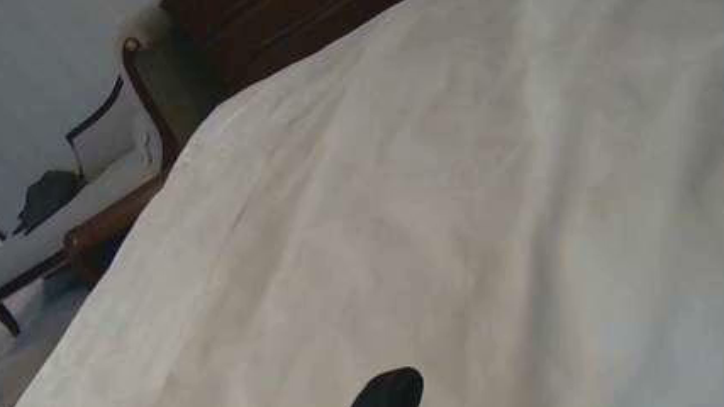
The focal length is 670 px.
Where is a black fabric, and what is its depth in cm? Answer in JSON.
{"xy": [58, 185], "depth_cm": 367.8}
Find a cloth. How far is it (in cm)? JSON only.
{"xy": [594, 185], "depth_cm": 44.5}
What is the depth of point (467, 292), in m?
0.457
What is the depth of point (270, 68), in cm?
283.0
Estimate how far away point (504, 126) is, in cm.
60.1
